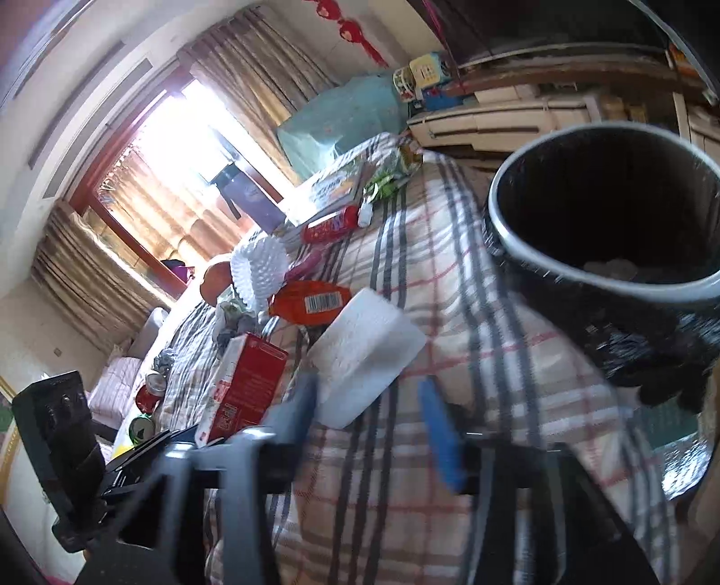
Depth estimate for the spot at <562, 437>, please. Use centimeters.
approximately 8.4 cm
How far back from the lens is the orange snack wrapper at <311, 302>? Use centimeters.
approximately 21.1 cm
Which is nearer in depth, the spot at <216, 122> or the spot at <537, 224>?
the spot at <537, 224>
